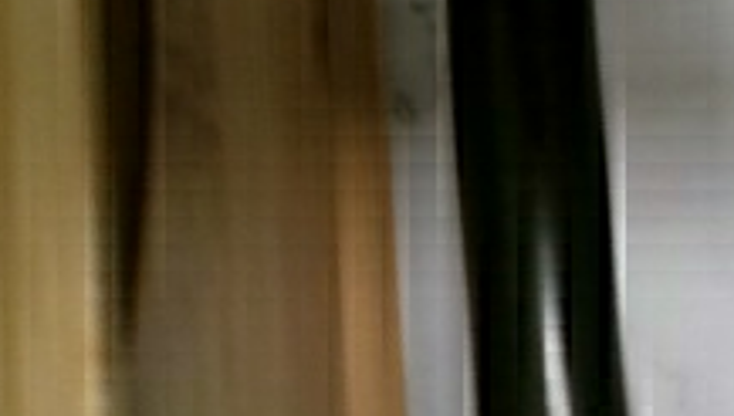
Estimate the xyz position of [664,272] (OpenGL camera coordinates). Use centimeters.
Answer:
(6.3, -1.4, -21.7)

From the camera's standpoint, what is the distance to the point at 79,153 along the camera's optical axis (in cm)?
10.8

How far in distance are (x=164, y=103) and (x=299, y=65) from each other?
0.051m

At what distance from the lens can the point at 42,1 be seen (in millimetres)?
109

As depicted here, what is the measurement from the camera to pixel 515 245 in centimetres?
13.5

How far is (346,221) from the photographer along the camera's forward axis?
207 millimetres

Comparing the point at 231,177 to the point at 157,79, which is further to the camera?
the point at 231,177

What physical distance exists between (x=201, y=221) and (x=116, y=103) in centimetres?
3.1

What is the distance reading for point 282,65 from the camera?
0.595 ft

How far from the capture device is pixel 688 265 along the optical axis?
0.706ft

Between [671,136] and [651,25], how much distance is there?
0.025 m

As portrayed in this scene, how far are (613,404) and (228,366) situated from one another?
5.5 centimetres

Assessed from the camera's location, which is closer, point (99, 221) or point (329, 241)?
point (99, 221)

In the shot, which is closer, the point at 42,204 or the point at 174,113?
the point at 42,204

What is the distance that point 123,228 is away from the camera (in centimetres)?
12.3

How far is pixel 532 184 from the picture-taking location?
0.441 ft

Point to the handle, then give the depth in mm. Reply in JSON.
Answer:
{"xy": [529, 208], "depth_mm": 135}

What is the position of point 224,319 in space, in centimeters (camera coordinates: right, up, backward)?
(-2.0, -1.6, -15.3)
